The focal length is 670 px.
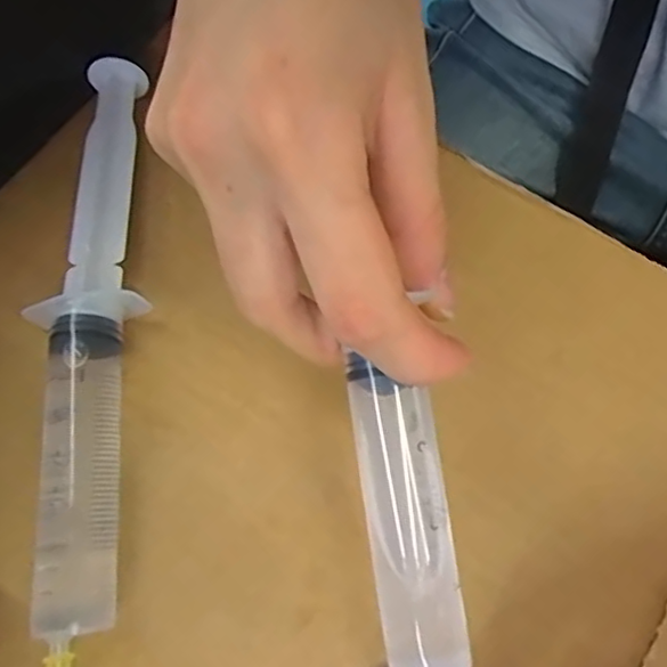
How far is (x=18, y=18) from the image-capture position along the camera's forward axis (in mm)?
201

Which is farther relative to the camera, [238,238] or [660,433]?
[660,433]

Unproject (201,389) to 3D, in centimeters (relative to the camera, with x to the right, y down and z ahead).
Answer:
(-4.2, 1.8, 21.7)

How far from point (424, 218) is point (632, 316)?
4.27 inches

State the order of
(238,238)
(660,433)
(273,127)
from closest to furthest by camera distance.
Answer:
(273,127)
(238,238)
(660,433)

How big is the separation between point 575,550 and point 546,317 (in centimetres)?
7.5

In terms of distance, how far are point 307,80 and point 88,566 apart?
5.77 inches

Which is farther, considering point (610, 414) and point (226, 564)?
point (610, 414)

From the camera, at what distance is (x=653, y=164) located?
1.306ft

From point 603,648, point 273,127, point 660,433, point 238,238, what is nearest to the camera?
point 273,127

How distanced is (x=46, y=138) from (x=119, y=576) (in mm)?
158

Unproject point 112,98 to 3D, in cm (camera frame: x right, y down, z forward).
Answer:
(-8.0, -8.6, 24.2)

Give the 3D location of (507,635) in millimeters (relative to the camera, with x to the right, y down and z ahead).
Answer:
(51, 87, 195)

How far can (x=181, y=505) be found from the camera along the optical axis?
8.00 inches

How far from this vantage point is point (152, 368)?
0.715 feet

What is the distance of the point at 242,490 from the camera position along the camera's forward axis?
0.677 feet

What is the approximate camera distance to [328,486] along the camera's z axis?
20.7 centimetres

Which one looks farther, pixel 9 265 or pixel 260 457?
pixel 9 265

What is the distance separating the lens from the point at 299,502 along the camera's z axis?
0.21 metres

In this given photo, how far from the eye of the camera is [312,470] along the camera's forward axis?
20.9cm

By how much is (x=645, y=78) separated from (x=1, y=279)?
14.37 inches

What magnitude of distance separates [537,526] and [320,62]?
0.15 m

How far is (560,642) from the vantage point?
195 millimetres
